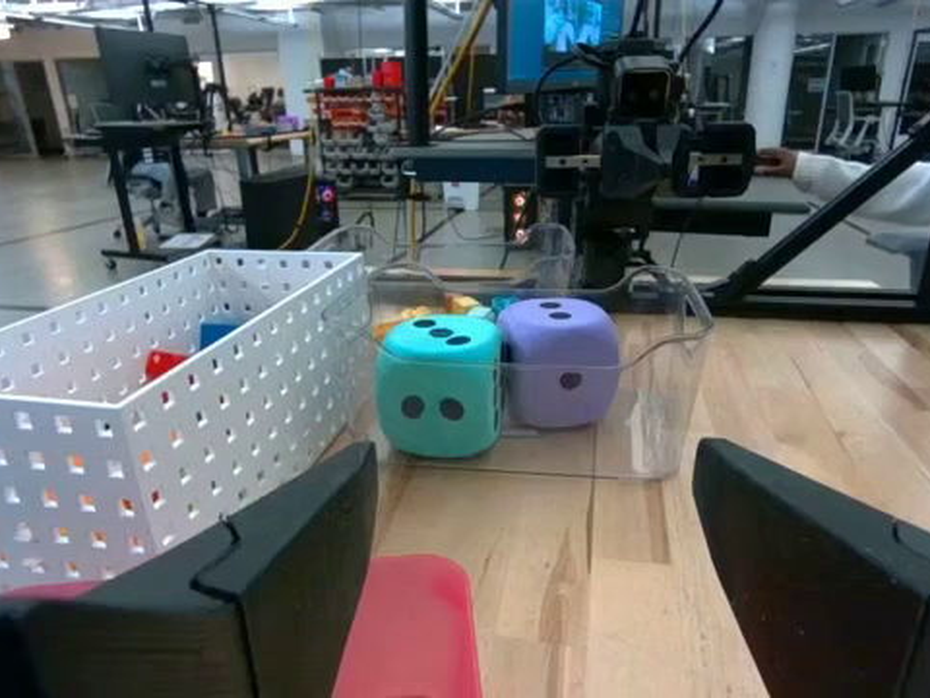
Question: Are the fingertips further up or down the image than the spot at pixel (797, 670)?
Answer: up

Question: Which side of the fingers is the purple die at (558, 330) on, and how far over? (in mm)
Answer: 43 mm right

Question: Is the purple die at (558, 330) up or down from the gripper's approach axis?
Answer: down

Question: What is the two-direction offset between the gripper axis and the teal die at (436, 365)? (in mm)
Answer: 42 mm left / 91 mm down

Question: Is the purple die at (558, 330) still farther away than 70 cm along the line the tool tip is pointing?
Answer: nope

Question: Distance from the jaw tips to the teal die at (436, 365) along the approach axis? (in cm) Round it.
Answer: 29 cm

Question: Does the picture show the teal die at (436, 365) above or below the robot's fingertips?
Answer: above

